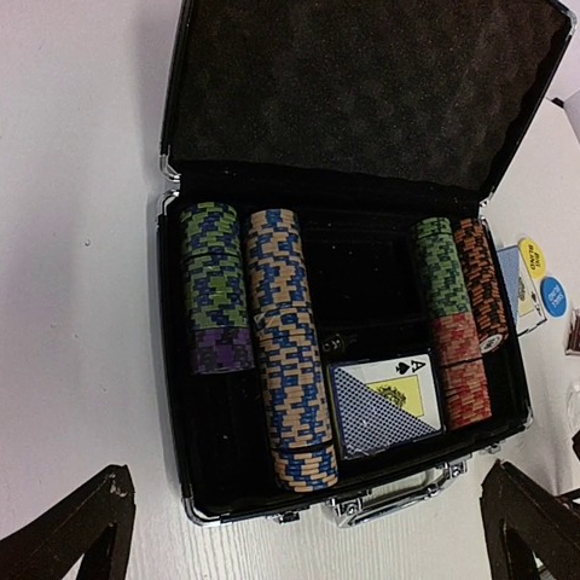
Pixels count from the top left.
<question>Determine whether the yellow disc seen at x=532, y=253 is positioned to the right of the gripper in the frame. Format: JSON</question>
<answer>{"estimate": true}</answer>
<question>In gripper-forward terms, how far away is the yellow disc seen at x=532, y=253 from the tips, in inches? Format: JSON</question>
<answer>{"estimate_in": 14.0}</answer>
